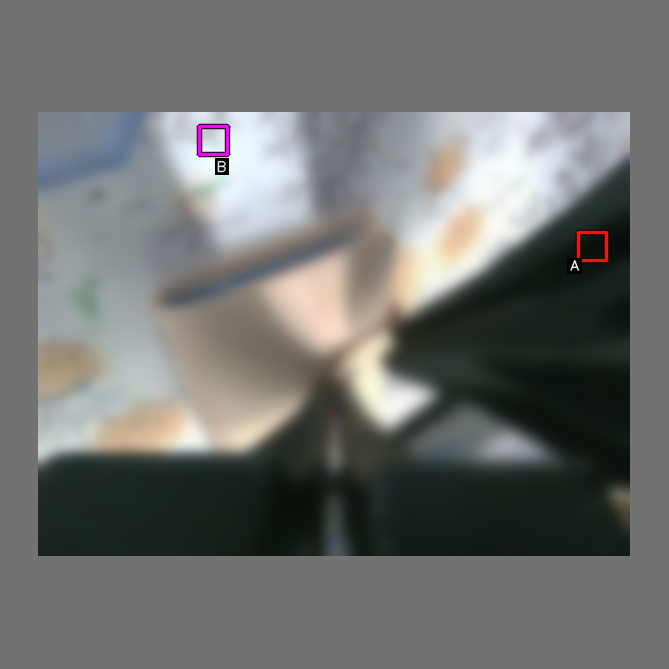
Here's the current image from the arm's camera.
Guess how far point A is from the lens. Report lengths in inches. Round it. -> 3 in
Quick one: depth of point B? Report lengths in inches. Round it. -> 4 in
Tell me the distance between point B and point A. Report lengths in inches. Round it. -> 4 in
